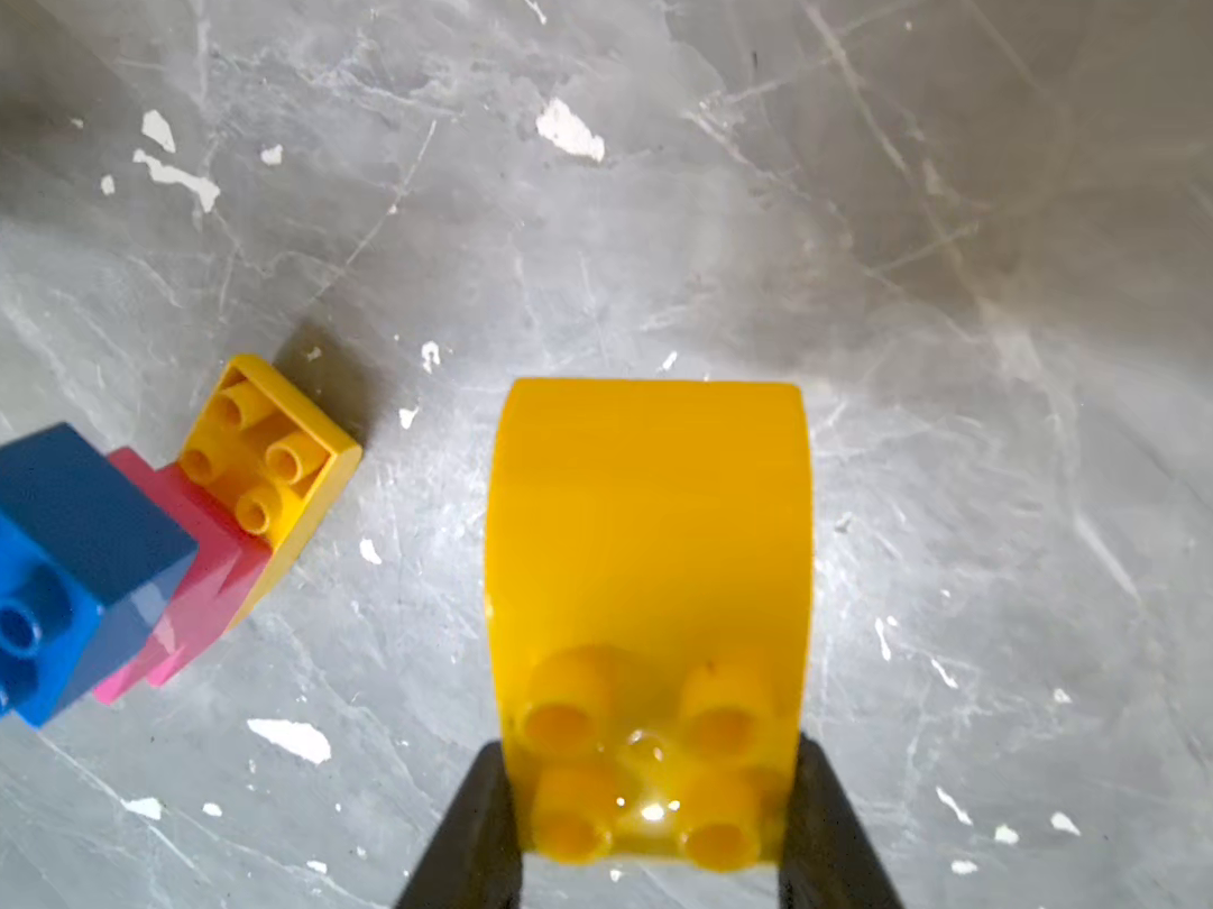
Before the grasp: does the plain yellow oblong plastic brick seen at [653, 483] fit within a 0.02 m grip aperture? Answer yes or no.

No.

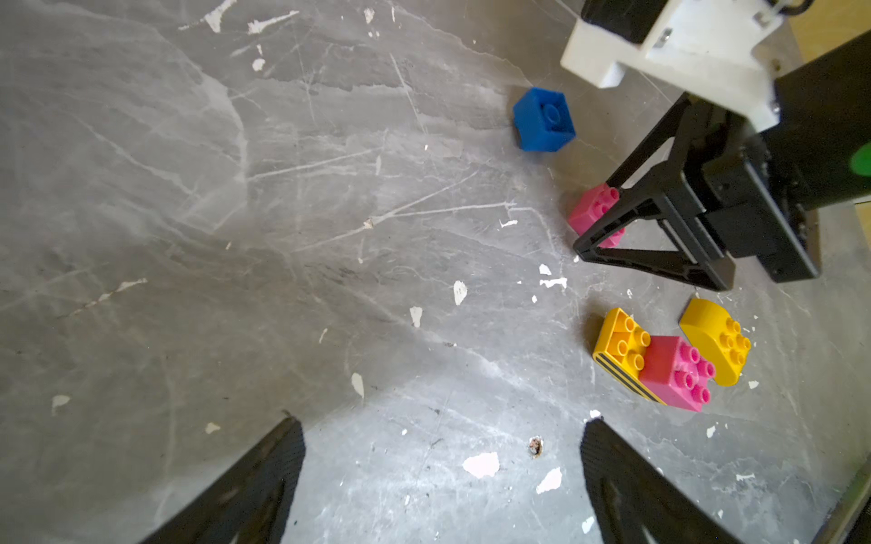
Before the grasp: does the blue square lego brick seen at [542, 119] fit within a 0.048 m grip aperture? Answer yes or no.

Yes.

